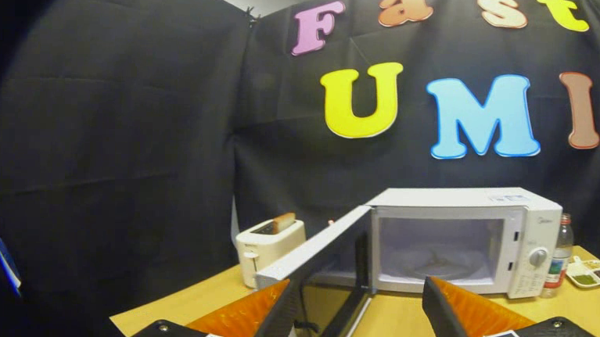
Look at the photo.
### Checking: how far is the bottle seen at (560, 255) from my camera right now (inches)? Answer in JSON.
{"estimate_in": 10.5}

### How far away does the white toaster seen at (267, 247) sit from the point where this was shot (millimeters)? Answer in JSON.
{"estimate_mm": 545}

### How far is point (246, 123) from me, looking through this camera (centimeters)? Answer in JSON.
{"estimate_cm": 111.8}

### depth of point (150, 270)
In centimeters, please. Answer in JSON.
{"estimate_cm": 76.3}

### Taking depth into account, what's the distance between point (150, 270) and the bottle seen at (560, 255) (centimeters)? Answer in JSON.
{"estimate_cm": 120.0}

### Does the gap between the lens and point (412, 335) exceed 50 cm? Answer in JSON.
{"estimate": false}

